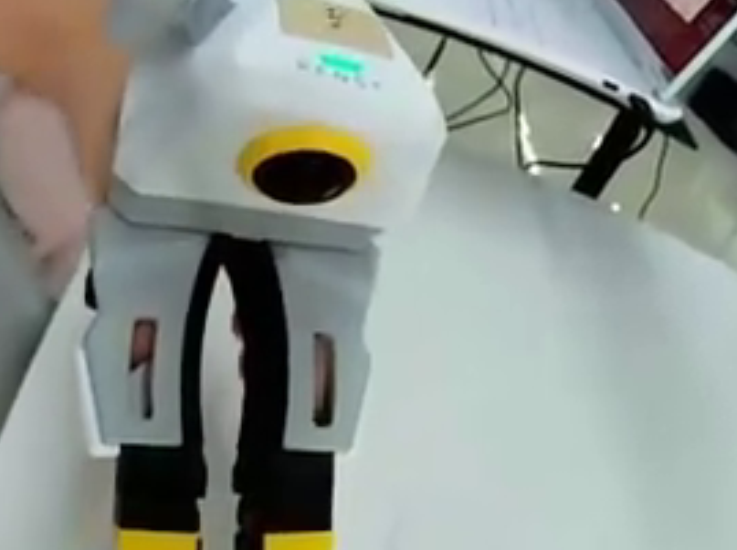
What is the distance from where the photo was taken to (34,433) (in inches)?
8.92

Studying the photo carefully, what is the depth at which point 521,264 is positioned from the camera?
0.450 meters

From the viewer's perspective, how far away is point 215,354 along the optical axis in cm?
29.4

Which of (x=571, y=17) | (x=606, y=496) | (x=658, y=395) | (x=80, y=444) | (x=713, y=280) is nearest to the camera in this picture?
(x=80, y=444)

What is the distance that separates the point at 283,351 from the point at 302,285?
0.020 m

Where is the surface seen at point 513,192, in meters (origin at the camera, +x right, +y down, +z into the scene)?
(0.135, -0.076, 0.521)

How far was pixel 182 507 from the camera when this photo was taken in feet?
0.436

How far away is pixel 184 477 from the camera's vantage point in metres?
0.135

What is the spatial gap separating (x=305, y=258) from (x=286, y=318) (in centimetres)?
1.9

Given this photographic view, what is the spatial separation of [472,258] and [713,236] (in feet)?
9.463

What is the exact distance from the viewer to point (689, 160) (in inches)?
131.99

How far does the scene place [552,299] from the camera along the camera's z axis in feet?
1.422

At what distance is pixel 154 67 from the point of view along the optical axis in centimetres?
12.0

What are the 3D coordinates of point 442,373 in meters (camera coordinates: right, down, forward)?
(0.045, 0.057, 0.342)

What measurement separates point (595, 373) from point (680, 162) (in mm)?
3462

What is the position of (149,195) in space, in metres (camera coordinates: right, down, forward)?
(-0.051, -0.020, 0.131)

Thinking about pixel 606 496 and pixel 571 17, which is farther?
pixel 571 17

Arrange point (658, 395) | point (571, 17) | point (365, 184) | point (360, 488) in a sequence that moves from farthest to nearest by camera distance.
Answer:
point (571, 17) > point (658, 395) > point (360, 488) > point (365, 184)

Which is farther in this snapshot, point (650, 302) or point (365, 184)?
point (650, 302)

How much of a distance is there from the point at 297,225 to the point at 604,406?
31.1 centimetres

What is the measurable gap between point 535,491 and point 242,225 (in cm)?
24.6

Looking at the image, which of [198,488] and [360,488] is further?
[360,488]

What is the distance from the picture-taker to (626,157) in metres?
0.648
